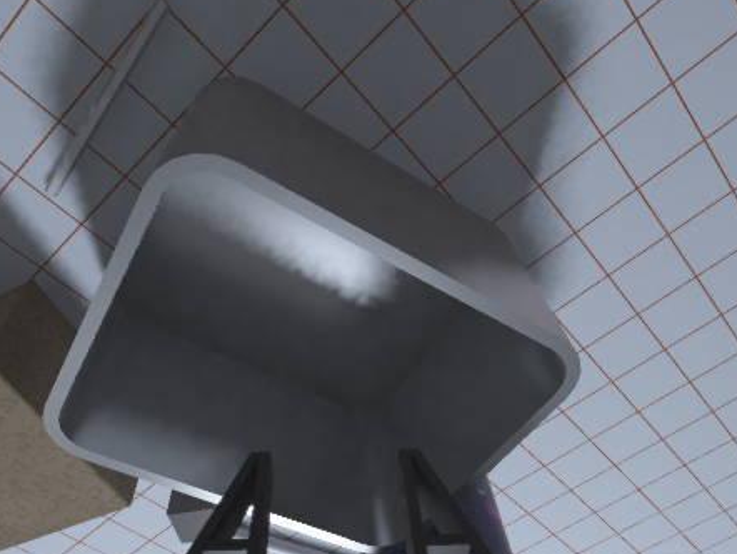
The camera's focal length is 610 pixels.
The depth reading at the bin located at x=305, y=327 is twenty-seven centimetres.
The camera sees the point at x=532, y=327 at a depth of eighteen centimetres.
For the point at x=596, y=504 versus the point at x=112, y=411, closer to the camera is the point at x=112, y=411.
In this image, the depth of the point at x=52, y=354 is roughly twenty-four centimetres.
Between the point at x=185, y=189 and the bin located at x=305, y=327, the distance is eight centimetres.
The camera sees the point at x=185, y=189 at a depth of twenty-three centimetres.
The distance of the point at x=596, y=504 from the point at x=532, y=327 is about twenty-two centimetres.
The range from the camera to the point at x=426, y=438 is twenty-five centimetres.
